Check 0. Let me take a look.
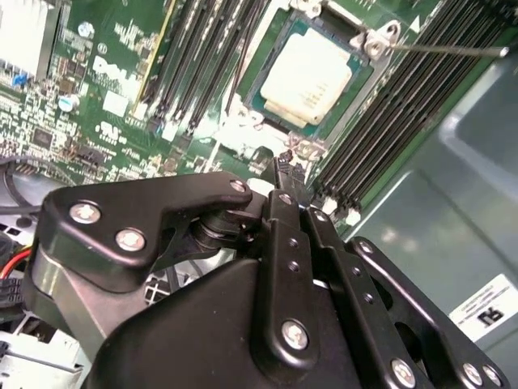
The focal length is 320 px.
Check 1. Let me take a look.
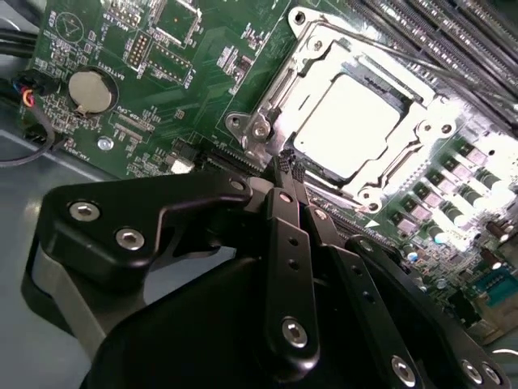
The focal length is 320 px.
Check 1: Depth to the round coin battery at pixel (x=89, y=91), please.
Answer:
150 mm
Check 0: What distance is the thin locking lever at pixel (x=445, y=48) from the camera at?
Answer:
138 mm
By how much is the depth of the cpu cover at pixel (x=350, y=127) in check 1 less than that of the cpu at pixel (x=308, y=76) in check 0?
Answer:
24 mm
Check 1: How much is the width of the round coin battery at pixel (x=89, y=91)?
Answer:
23 mm
